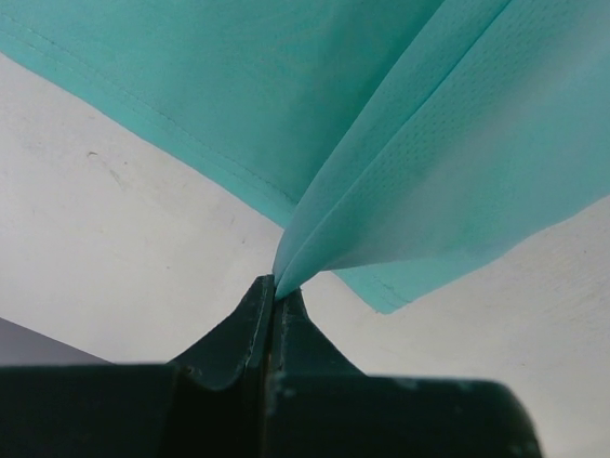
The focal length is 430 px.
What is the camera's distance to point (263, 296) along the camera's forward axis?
12.2 cm

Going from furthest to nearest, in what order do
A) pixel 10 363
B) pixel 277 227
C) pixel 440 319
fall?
1. pixel 10 363
2. pixel 440 319
3. pixel 277 227

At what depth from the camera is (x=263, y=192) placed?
186mm

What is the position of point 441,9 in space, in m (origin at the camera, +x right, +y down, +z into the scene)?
(0.040, -0.064, 0.125)

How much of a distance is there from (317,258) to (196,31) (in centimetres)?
8.7

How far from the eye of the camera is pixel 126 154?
0.602 feet

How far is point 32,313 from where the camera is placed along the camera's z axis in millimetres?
290

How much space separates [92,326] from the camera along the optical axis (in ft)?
0.948

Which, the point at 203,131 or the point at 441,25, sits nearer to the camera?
the point at 441,25

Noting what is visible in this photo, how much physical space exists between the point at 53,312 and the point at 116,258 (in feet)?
0.311

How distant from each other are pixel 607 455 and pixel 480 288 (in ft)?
0.665

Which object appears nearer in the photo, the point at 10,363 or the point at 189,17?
the point at 189,17

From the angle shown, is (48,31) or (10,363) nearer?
(48,31)

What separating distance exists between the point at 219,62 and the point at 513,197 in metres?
0.120

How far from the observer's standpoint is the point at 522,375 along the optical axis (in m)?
0.248

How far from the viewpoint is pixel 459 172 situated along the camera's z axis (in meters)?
0.150

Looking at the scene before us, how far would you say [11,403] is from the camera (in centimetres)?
3.1

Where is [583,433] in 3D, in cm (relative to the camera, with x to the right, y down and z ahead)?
(18.5, 13.6, 28.1)

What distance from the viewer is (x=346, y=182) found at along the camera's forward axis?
0.146 m

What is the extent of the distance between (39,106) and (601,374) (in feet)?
1.022

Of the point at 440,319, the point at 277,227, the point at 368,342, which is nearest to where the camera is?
the point at 277,227

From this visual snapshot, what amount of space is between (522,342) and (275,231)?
0.146 m

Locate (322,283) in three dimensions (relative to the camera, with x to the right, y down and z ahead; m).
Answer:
(0.009, 0.028, 0.222)
